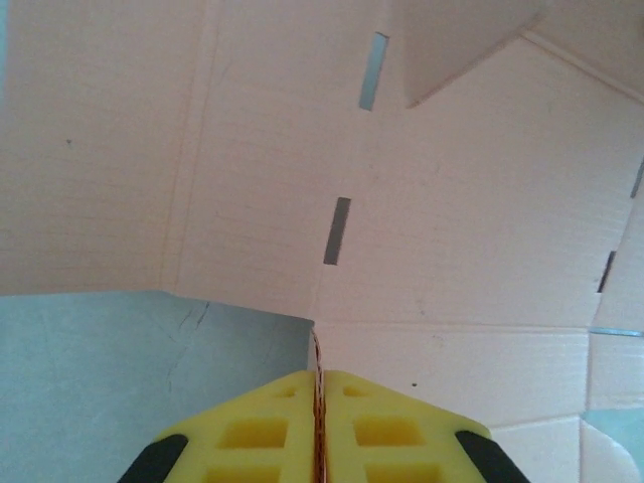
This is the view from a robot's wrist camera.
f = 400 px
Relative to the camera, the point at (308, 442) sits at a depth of 6.1 centimetres.
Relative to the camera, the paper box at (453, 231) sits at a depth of 13.3 centimetres.
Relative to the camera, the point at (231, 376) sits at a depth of 13.9 centimetres.
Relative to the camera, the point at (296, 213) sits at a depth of 11.0 centimetres.
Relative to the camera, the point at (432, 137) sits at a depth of 11.9 centimetres.
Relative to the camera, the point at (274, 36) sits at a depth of 9.7 centimetres.
